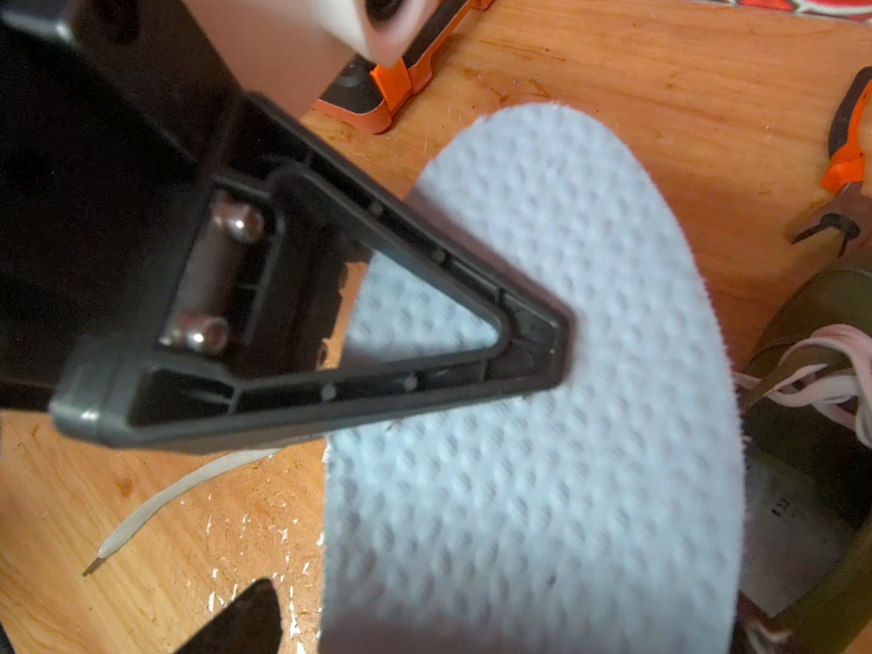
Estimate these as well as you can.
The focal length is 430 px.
The planar move that aligns the end effector with the pliers is 9 inches to the right and 2 inches up.
The pliers has a depth from the camera of 10 inches.
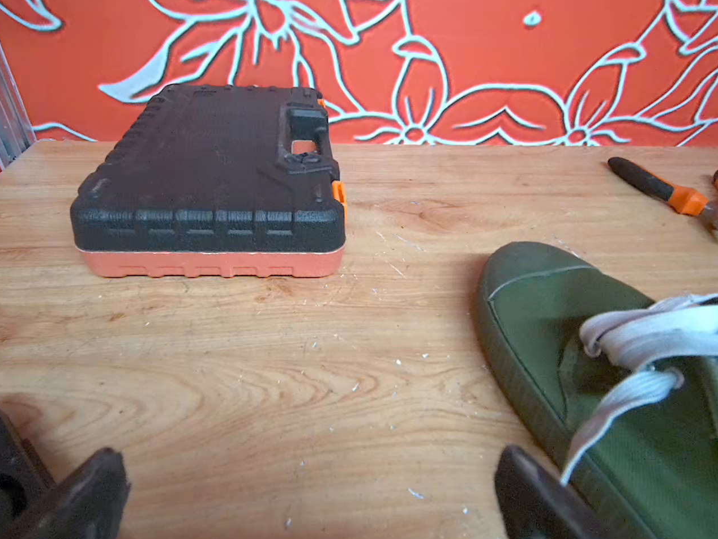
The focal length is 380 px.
The planar move that aligns the end effector with the green shoe near (711,476) is 6 inches to the right and 2 inches down.
The green shoe near (711,476) has a depth from the camera of 6 inches.
